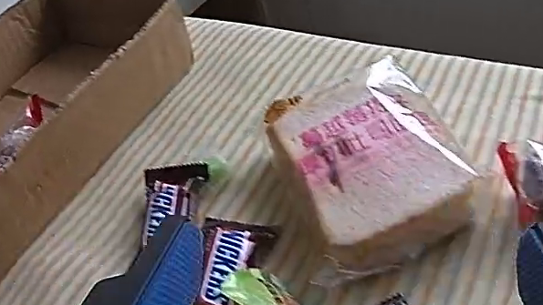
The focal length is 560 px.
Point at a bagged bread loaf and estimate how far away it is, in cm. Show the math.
Position in the image: (369, 155)
Edges: (301, 202), (444, 125)
Apparent size = sqrt((444 - 301)^2 + (202 - 125)^2) = 162 px
Physical size ≈ 8.1 cm
Distance from the camera = focal length * physical size / apparent size = 560 * 8.1 / 162 = 28.0 cm
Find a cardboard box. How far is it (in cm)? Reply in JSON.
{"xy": [115, 24], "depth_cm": 43.3}
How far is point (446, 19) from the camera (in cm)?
80.7
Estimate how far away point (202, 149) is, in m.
0.34
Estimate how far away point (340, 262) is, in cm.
24.5
